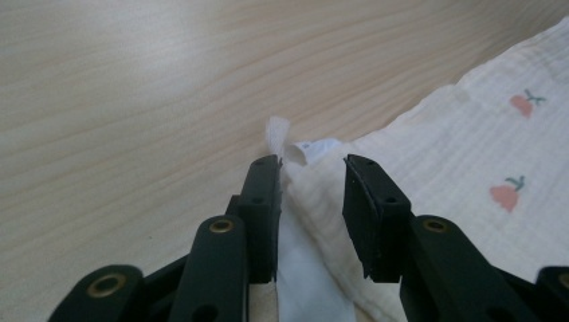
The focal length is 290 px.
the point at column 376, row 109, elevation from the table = 0.0 cm.
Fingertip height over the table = 1.7 cm.
